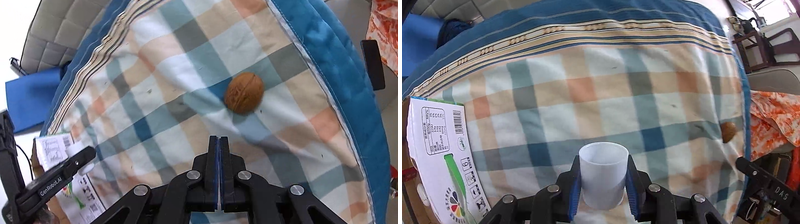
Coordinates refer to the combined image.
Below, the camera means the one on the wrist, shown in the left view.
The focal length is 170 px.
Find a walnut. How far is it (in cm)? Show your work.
Position in the image: (244, 92)
Endpoints: (231, 111), (257, 75)
Size in pixels = √((257 − 231)² + (111 − 75)²) = 44 px
True size ≈ 4.1 cm
Distance from the camera = focal length × true size ÷ size in pixels = 170 × 4.1 ÷ 44 = 15.8 cm
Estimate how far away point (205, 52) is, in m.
0.17
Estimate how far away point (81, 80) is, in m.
0.25
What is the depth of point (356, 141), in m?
0.13
